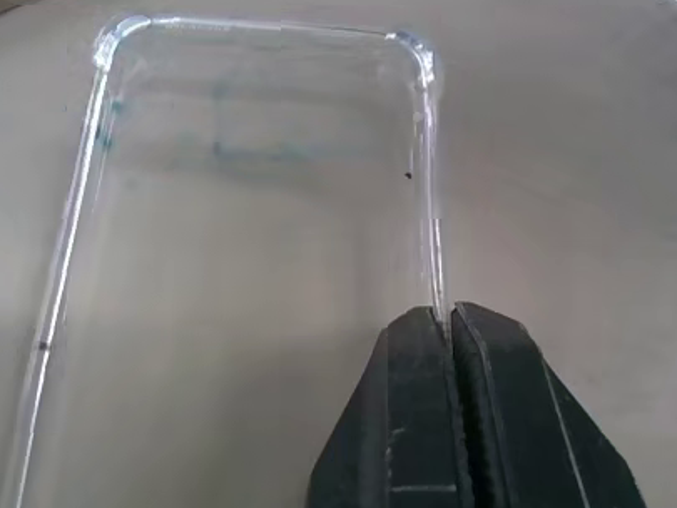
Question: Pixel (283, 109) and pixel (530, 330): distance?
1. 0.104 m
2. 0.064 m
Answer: 2

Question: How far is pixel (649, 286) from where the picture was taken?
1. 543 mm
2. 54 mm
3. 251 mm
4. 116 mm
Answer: 4

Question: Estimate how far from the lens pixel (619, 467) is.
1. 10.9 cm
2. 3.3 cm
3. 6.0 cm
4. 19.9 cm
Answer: 3

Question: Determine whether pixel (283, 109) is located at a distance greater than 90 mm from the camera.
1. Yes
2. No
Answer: 1

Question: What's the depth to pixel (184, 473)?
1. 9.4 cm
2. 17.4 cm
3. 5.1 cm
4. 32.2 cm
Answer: 1

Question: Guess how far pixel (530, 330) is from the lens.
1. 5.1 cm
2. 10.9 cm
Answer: 2

